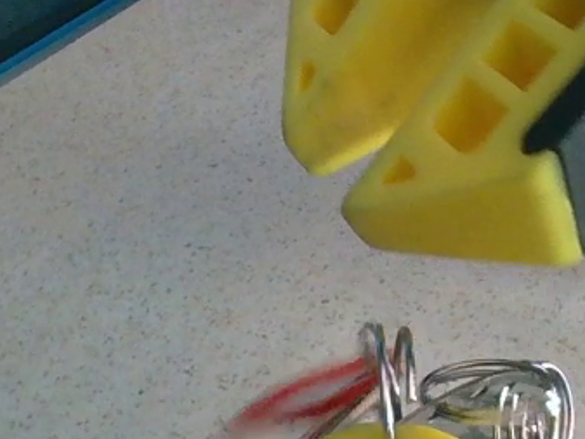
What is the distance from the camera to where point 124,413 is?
0.396m

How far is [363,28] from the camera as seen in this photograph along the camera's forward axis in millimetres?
119

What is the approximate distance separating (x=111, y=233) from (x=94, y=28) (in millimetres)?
284

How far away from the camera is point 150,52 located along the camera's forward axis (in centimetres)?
63.1

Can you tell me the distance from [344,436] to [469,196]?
39 millimetres

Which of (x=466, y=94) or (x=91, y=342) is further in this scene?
(x=91, y=342)

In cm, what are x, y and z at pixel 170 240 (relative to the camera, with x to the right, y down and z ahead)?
(-8.2, 1.4, 48.0)

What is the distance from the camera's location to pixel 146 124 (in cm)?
56.4

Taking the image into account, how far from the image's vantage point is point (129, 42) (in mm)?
644

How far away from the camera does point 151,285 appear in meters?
0.456

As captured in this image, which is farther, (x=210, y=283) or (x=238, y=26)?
(x=238, y=26)

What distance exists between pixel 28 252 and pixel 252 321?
6.56 inches

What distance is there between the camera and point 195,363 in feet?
1.358

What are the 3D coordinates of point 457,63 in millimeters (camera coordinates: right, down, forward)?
(25, -24, 102)

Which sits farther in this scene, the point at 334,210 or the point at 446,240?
the point at 334,210

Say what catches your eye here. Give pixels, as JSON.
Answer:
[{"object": "keyring", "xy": [386, 389]}]

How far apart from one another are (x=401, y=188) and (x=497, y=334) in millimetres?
331

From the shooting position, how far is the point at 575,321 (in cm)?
40.8
